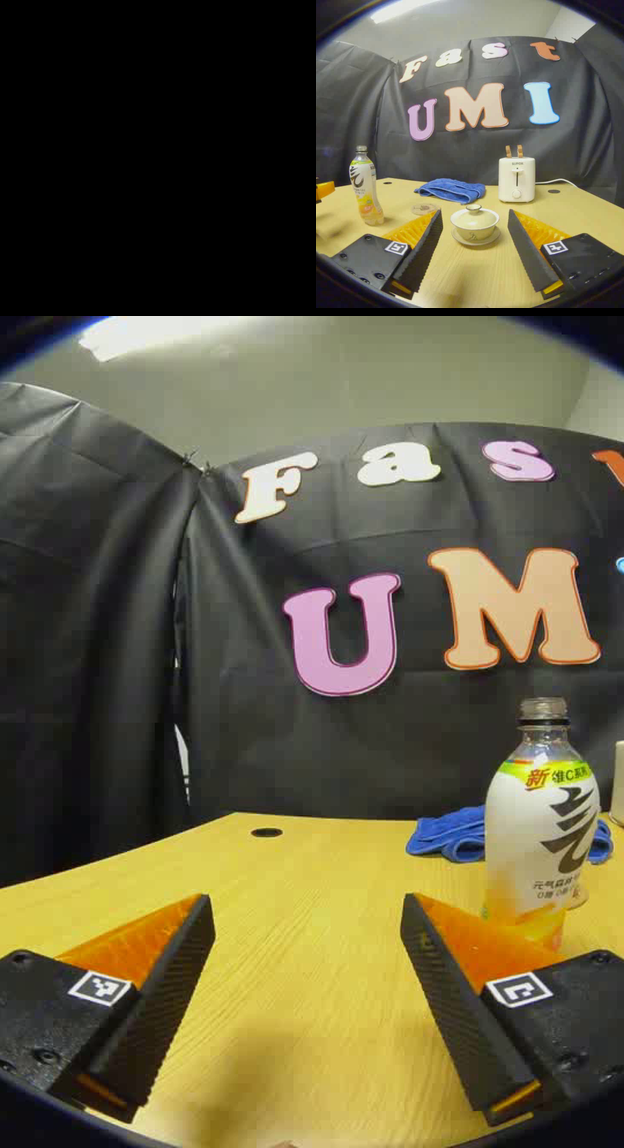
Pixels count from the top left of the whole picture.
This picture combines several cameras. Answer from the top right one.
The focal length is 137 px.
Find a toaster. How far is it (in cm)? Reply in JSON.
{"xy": [516, 179], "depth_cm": 46.5}
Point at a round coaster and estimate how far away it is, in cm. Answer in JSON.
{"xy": [424, 208], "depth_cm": 39.9}
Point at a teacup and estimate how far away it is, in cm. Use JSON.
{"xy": [474, 224], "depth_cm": 21.6}
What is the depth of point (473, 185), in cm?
63.9
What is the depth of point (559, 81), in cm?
65.7
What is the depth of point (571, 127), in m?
0.624
